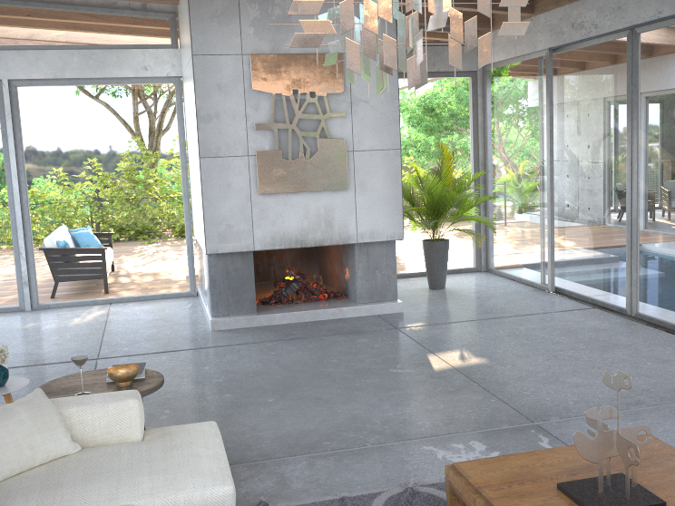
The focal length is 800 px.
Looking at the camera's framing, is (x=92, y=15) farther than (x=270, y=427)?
Yes

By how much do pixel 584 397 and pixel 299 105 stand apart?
408 centimetres

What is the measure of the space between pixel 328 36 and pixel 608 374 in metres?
1.68

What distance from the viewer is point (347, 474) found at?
4.33 metres

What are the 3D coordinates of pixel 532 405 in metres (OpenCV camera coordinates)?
(1.29, 1.02, 5.29)

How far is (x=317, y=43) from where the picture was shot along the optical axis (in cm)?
246

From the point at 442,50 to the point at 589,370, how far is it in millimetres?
5657

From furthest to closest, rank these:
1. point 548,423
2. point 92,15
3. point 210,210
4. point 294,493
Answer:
point 92,15 > point 210,210 > point 548,423 > point 294,493

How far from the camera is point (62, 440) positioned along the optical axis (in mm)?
3944

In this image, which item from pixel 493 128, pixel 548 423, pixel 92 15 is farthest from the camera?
pixel 493 128

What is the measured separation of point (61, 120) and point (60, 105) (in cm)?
17

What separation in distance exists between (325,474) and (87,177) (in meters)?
6.41

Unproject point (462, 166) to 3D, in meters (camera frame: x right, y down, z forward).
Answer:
(1.67, -1.16, 10.73)

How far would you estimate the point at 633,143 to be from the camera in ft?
24.7

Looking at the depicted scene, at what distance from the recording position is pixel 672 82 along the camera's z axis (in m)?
6.91

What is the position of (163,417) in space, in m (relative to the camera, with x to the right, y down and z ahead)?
(-1.17, 1.11, 5.45)

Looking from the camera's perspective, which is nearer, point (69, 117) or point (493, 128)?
point (69, 117)

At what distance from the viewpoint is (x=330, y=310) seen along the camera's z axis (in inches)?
327

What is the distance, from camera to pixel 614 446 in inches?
122

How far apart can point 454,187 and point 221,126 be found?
10.7ft

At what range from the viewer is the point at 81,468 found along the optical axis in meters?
3.79

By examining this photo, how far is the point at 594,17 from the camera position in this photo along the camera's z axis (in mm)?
7783

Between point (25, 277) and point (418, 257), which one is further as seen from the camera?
point (418, 257)
